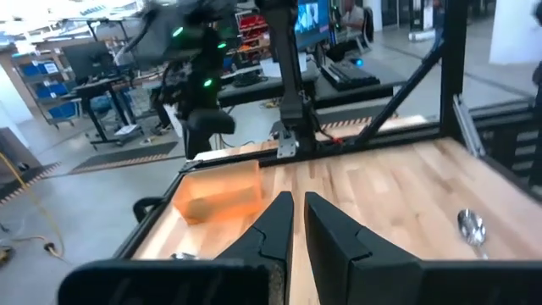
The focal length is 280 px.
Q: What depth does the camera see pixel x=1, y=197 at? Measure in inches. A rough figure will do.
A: 129 in
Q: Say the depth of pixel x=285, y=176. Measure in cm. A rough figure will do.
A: 70 cm
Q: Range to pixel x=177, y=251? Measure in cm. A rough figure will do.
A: 53 cm
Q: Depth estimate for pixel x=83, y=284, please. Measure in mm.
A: 35 mm
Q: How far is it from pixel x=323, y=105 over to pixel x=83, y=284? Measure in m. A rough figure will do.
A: 1.07 m
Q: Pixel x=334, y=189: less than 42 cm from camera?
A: no
